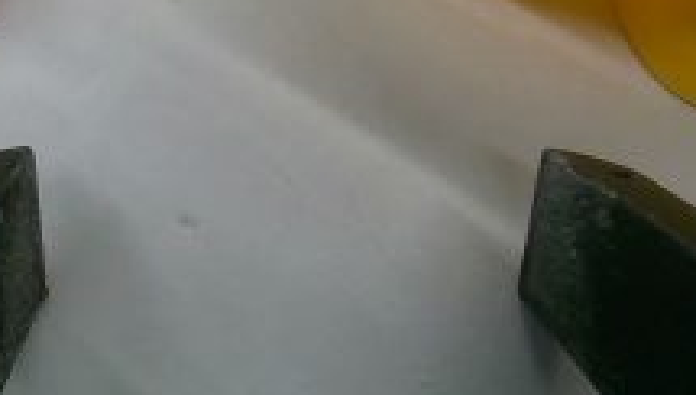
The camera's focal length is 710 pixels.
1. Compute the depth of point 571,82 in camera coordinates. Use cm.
13.0 centimeters
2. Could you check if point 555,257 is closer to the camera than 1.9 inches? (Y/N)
N
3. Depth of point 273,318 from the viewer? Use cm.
10.3 centimeters
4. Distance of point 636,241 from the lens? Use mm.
78 millimeters
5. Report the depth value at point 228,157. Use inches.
4.4 inches
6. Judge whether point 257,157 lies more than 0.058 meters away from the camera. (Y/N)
Y
